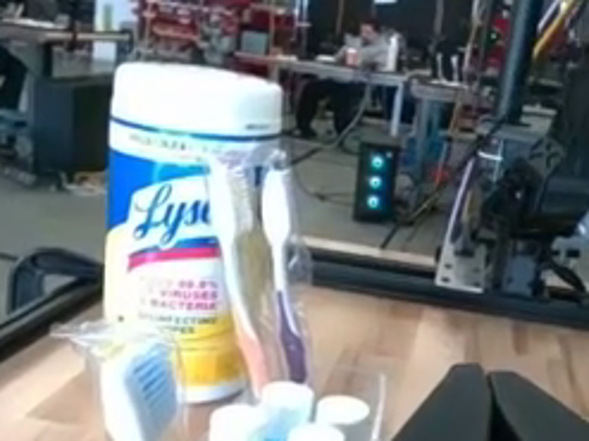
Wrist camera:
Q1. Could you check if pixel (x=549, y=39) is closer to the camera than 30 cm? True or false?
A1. false

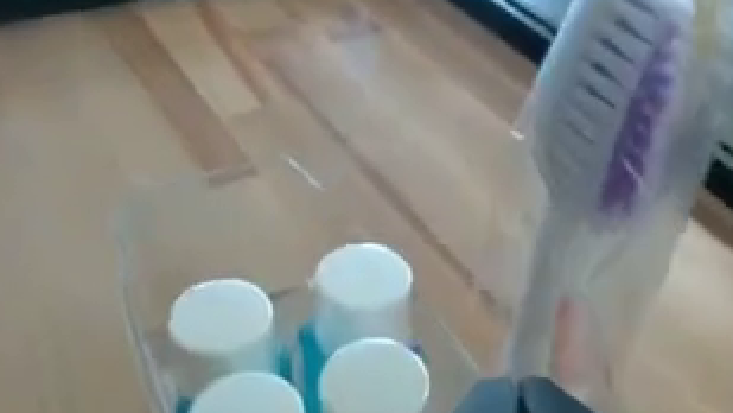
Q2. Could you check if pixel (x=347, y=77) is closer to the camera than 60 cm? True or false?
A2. true

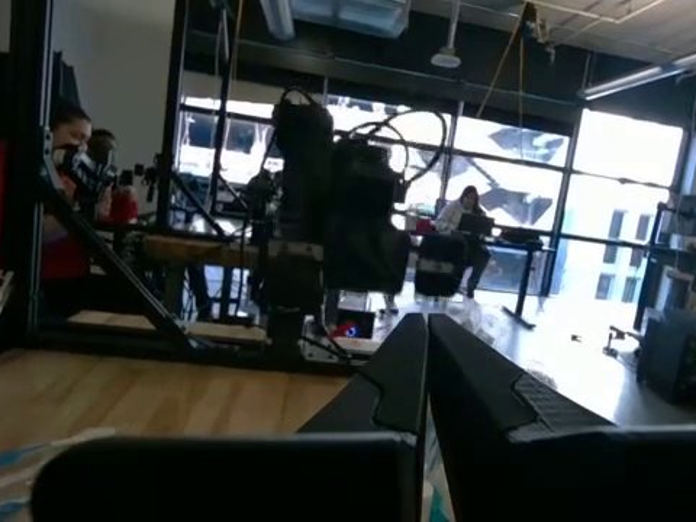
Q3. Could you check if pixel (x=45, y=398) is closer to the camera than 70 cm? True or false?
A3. true

